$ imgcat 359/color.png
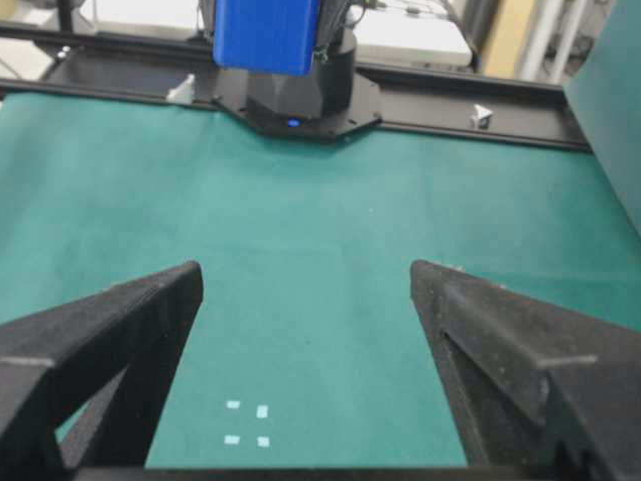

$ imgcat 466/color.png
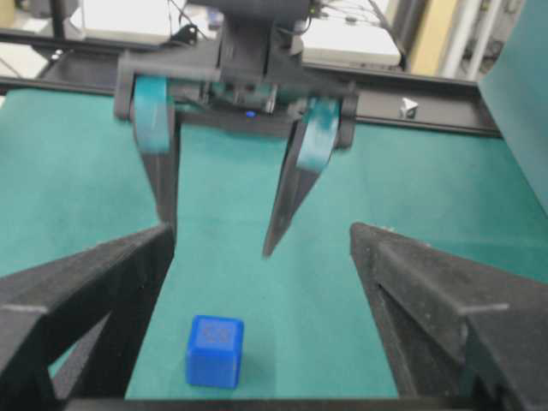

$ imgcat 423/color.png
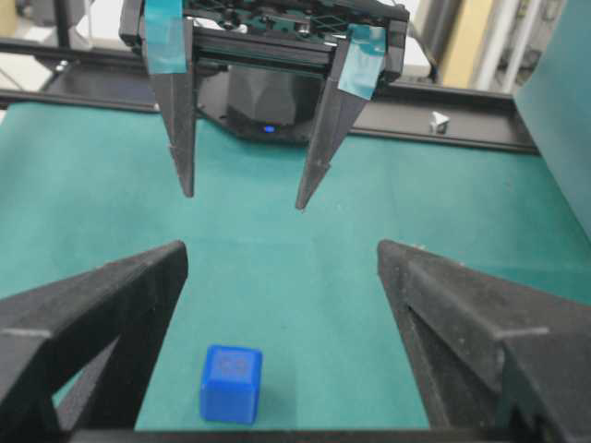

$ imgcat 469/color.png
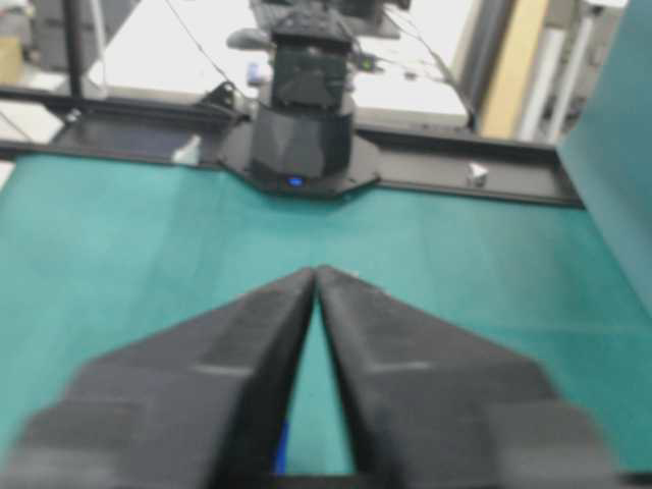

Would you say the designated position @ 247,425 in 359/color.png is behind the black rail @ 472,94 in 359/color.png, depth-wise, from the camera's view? No
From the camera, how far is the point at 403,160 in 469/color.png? 801 millimetres
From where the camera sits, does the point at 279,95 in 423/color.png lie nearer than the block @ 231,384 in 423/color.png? No
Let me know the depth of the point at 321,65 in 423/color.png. 275 millimetres
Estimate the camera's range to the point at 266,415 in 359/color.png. 403 millimetres
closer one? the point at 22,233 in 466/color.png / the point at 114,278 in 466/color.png The point at 114,278 in 466/color.png
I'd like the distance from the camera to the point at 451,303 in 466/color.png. 92 millimetres
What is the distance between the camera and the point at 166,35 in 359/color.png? 903 millimetres
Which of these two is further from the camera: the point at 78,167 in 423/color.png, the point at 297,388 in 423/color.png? The point at 78,167 in 423/color.png
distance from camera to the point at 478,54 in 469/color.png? 1578 millimetres
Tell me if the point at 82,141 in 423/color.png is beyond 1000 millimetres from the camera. No
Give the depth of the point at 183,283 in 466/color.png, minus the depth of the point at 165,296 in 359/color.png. 334 millimetres
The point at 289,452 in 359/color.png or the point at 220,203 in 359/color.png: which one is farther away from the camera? The point at 220,203 in 359/color.png
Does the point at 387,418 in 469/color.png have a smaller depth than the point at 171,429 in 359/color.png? Yes
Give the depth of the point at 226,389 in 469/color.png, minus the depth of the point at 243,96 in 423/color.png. -582 millimetres
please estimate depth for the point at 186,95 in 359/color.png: 697 millimetres
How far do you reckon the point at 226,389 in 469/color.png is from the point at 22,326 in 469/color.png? 469 millimetres
